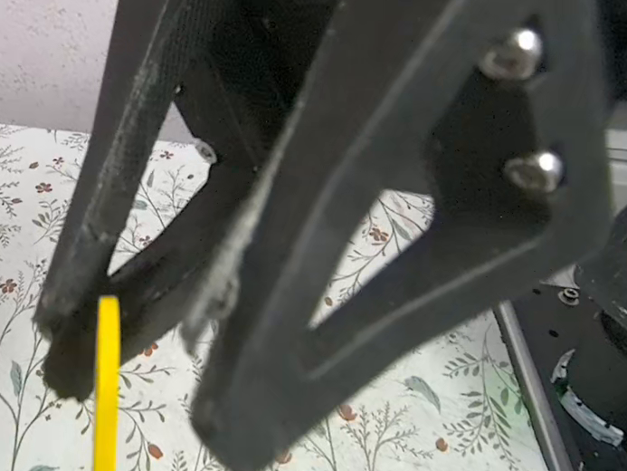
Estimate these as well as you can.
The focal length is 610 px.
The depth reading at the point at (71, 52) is 25.4 inches.
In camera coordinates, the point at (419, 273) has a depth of 4.4 inches.
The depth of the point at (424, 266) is 4.5 inches.
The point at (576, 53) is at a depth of 4.1 inches.
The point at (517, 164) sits 4.3 inches from the camera.
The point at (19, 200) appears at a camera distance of 20.9 inches.
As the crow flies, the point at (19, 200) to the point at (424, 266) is 20.2 inches.
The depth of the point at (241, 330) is 3.3 inches.
